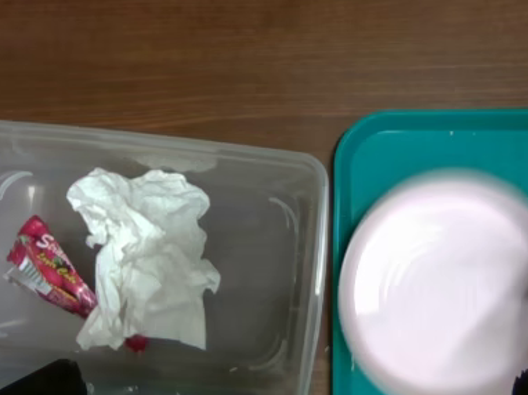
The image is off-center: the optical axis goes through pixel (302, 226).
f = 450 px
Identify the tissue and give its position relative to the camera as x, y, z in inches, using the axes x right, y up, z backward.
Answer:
[-4.9, 0.4, -13.8]
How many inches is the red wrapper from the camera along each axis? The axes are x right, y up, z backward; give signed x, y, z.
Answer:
[-8.0, -1.4, -13.9]
